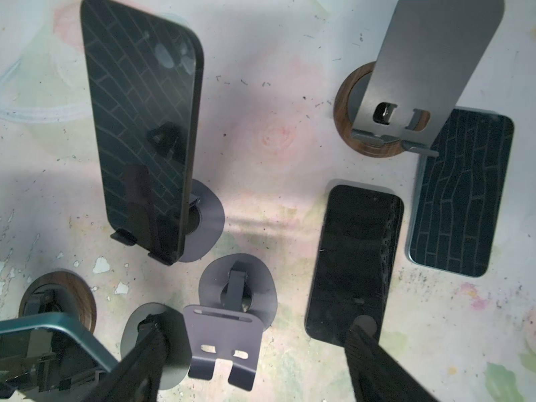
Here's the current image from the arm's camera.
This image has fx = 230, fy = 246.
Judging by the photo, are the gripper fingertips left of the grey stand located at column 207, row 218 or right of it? right
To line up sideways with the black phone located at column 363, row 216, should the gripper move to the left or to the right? right
